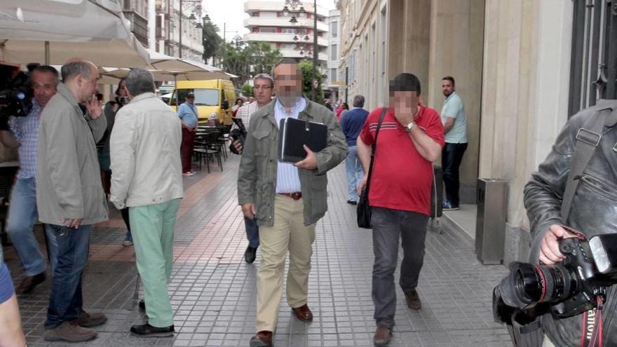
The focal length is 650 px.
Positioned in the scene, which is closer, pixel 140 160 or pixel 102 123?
pixel 140 160

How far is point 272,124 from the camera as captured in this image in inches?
193

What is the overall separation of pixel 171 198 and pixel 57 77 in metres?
1.71

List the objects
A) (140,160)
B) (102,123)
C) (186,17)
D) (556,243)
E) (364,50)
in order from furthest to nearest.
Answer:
(186,17), (364,50), (102,123), (140,160), (556,243)

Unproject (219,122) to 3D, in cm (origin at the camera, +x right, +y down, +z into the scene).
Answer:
(-319, -184, 2325)

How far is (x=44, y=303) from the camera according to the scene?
575 cm

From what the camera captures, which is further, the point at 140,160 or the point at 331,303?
the point at 331,303

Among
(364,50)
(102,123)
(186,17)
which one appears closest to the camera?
(102,123)

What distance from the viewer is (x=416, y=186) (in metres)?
4.92

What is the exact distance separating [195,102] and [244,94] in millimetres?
35284

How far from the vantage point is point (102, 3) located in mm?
6219

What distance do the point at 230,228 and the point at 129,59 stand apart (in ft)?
9.19

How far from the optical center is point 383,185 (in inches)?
194

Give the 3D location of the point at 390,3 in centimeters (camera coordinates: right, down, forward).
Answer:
(239, -492, 1875)

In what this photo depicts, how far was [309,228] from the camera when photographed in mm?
4969

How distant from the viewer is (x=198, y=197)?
12430 mm

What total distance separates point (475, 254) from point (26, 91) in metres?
5.15

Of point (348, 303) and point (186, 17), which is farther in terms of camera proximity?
point (186, 17)

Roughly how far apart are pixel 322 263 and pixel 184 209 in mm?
4218

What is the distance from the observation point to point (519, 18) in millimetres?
6902

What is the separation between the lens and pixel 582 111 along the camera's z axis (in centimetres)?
241

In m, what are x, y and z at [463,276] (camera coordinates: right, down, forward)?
(1.60, 1.07, 6.70)

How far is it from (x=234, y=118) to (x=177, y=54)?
66043 mm
